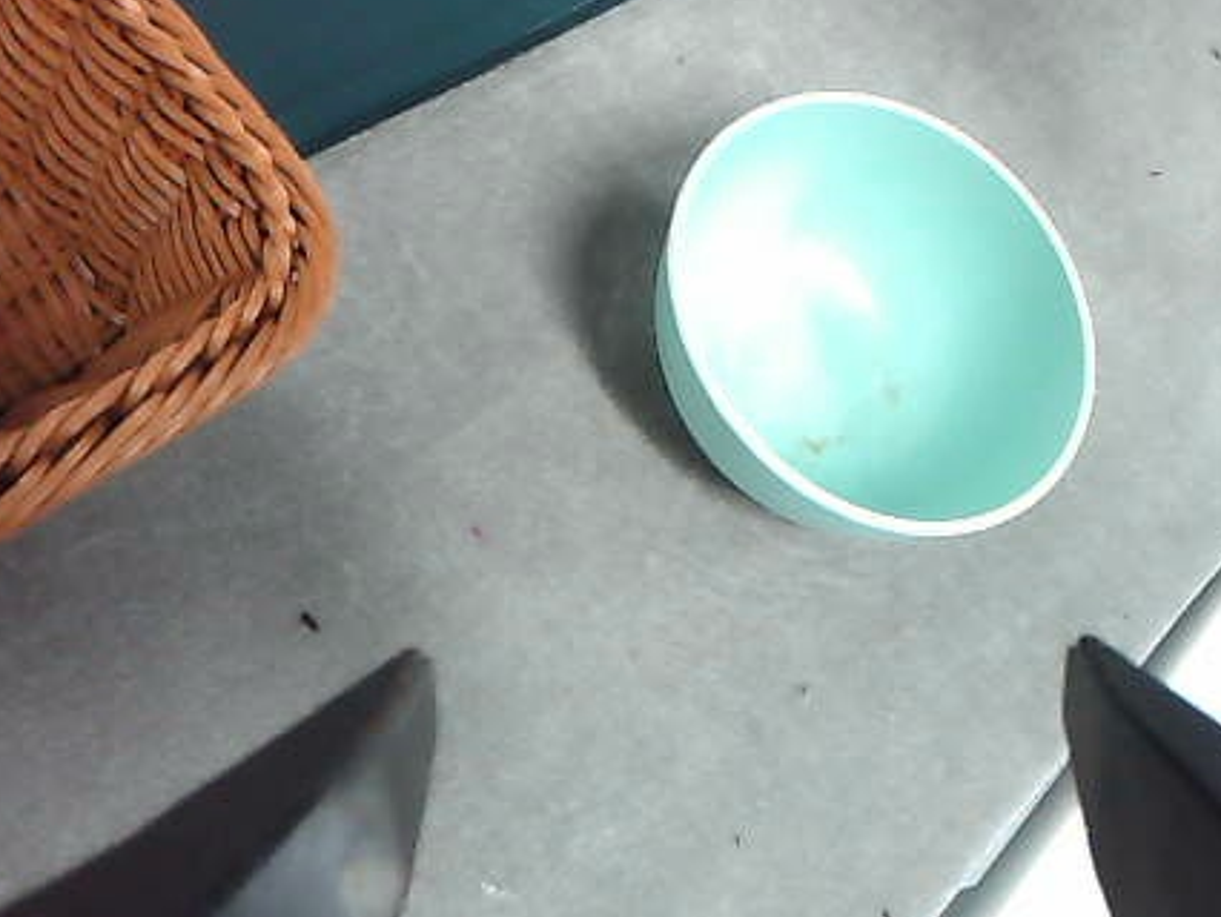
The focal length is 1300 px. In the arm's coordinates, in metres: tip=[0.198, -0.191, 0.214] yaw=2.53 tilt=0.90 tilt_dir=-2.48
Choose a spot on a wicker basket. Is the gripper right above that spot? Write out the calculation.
Wicker basket: at (98, 236)
Going straight down, the gripper lands at: (447, 902)
Gap right in the picture ≈ -0.095 m
Gap up in the picture ≈ 0.130 m
Picture right, in the arm's axes = (cos(yaw), sin(yaw)) = (cos(2.53), sin(2.53)) = (-0.819, 0.574)
Picture up, in the arm's axes = (-sin(yaw), cos(yaw)) = (-0.574, -0.819)
Move = gap right × picture right + gap up × picture up = -0.095 × (-0.819, 0.574) + 0.130 × (-0.574, -0.819) = (0.003, -0.161) m
Target = tip + move = (0.198, -0.191) + (0.003, -0.161) = (0.201, -0.352) m
Distance to move = √(0.003² + (-0.161)²) = 0.161 m
Lined up (within 0.02 m)? 0.161 ≥ 0.02, so no
